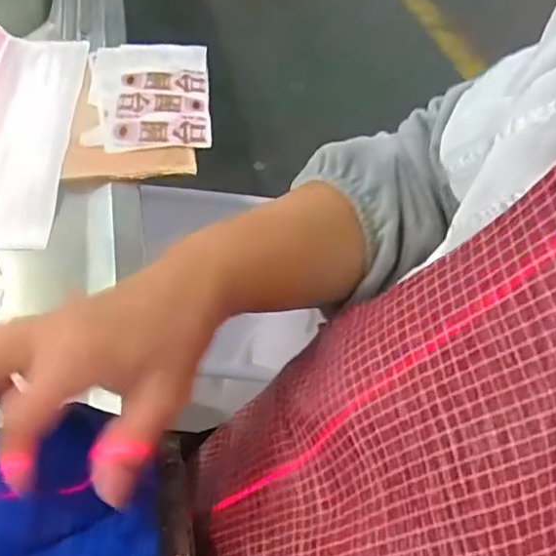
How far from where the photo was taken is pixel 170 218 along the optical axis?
41.84 inches

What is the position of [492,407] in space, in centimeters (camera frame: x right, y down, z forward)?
(7.1, 4.6, 21.4)

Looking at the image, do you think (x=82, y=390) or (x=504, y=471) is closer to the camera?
(x=504, y=471)

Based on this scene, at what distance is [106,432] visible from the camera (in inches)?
9.80

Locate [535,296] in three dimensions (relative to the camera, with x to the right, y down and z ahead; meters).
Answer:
(0.082, 0.007, 0.211)

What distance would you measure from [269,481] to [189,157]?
0.31m

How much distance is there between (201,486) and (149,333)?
0.15m

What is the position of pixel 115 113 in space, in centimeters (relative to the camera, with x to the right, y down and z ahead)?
(-16.0, -15.5, 54.7)

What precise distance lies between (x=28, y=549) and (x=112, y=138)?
372mm

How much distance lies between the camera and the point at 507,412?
8.25 inches

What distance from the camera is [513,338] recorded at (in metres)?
0.21

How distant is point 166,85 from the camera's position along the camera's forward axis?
0.59 meters

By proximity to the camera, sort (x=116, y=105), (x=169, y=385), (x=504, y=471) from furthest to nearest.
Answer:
(x=116, y=105)
(x=169, y=385)
(x=504, y=471)

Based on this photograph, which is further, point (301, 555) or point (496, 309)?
point (301, 555)

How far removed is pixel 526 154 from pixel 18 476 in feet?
0.81

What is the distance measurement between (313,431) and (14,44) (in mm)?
550

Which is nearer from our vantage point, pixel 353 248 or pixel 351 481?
pixel 351 481

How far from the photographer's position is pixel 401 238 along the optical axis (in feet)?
1.13

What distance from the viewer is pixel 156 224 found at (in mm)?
1055

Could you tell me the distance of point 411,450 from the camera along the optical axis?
23.7cm

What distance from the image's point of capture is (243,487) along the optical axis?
32.1cm

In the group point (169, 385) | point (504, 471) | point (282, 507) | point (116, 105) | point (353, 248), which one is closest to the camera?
point (504, 471)

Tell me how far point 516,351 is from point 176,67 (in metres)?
0.52
